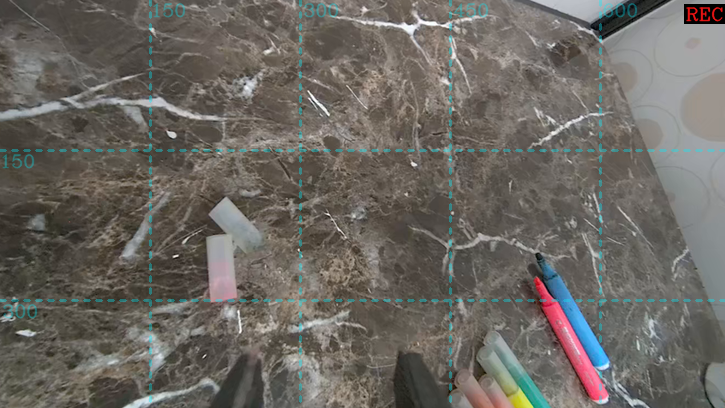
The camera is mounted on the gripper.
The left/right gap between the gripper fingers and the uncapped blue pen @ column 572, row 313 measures 0.242 metres right.
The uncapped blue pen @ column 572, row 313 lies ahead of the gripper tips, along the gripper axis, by 0.201 metres.
